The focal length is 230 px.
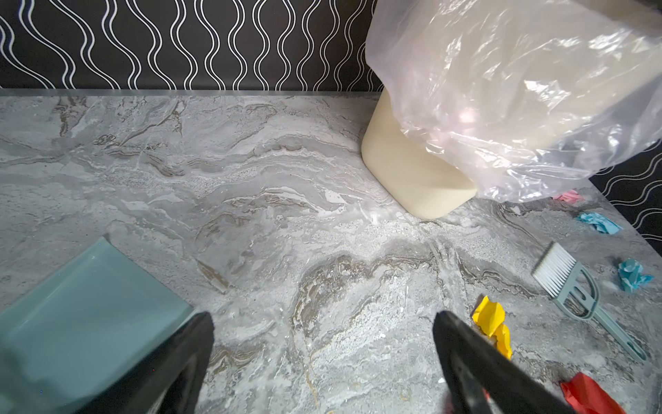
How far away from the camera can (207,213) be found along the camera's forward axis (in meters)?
0.298

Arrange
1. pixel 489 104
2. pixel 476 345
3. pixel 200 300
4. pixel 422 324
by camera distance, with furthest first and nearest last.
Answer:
pixel 422 324 → pixel 200 300 → pixel 489 104 → pixel 476 345

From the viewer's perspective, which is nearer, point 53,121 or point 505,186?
point 505,186

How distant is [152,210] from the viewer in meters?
0.284

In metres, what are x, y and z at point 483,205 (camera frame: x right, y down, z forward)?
(0.289, 0.019, 0.423)

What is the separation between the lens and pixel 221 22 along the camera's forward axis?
0.366m

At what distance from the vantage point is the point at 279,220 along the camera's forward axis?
315mm

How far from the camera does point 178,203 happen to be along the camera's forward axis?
0.972 ft

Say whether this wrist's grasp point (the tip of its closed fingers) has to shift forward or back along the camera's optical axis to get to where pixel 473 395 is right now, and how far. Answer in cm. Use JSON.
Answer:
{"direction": "back", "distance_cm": 2.0}

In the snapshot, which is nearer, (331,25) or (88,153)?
(88,153)

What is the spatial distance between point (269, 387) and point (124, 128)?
1.210 ft

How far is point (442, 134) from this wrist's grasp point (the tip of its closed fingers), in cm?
20.8

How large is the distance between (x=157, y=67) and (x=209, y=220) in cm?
27.7

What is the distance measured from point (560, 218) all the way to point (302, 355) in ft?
1.777

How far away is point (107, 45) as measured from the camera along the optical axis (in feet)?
1.116

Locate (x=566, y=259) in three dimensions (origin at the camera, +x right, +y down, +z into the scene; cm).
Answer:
(41.3, 10.5, 39.6)

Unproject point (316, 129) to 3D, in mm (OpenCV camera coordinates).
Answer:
(-16, -110, 421)

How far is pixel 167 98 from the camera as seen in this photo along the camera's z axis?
0.377 metres

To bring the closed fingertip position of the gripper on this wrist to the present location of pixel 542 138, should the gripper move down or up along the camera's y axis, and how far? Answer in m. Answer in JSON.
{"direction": "up", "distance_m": 0.095}

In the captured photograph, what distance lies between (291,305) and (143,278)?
159mm

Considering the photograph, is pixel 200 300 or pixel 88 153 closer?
pixel 200 300

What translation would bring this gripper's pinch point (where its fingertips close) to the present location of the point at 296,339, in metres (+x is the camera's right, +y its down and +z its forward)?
(-0.031, 0.097, 0.157)

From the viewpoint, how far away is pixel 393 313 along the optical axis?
289mm

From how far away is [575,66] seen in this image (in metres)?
0.168

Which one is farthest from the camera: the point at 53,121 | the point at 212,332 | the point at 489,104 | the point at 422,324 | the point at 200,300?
the point at 53,121

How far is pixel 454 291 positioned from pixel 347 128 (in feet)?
1.002

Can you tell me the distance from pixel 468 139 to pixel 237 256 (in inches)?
10.85
